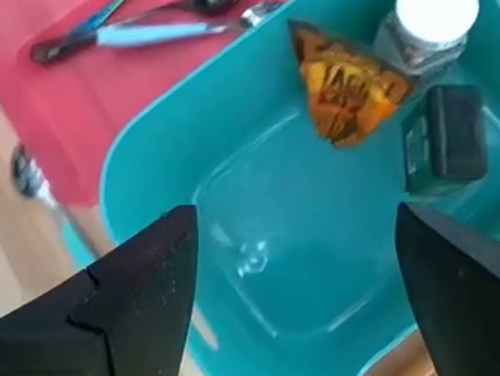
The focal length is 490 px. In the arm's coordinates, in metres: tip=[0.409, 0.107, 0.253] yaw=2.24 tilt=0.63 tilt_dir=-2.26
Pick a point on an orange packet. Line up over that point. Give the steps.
Orange packet: at (343, 87)
Spot straight below the gripper: (331, 260)
Offset right in the image ≈ 0.013 m
Offset up in the image ≈ 0.106 m
Image right, in the arm's axes = (cos(yaw), sin(yaw)) = (cos(2.24), sin(2.24)) = (-0.620, 0.784)
Image up, in the arm's axes = (-sin(yaw), cos(yaw)) = (-0.784, -0.620)
Move = offset right × image right + offset up × image up = 0.013 × (-0.620, 0.784) + 0.106 × (-0.784, -0.620) = (-0.091, -0.056) m
New position = tip + move = (0.409, 0.107) + (-0.091, -0.056) = (0.318, 0.051) m
Distance to move = √((-0.091)² + (-0.056)²) = 0.107 m
Lined up to begin with (within 0.02 m)? 0.107 ≥ 0.02, so no
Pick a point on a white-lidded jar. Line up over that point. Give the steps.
White-lidded jar: at (434, 15)
Spot straight below the gripper: (331, 260)
Offset right in the image ≈ 0.065 m
Offset up in the image ≈ 0.134 m
Image right, in the arm's axes = (cos(yaw), sin(yaw)) = (cos(2.24), sin(2.24)) = (-0.620, 0.784)
Image up, in the arm's axes = (-sin(yaw), cos(yaw)) = (-0.784, -0.620)
Move = offset right × image right + offset up × image up = 0.065 × (-0.620, 0.784) + 0.134 × (-0.784, -0.620) = (-0.145, -0.032) m
New position = tip + move = (0.409, 0.107) + (-0.145, -0.032) = (0.264, 0.075) m
Distance to move = √((-0.145)² + (-0.032)²) = 0.148 m
Lined up to begin with (within 0.02 m)? 0.148 ≥ 0.02, so no
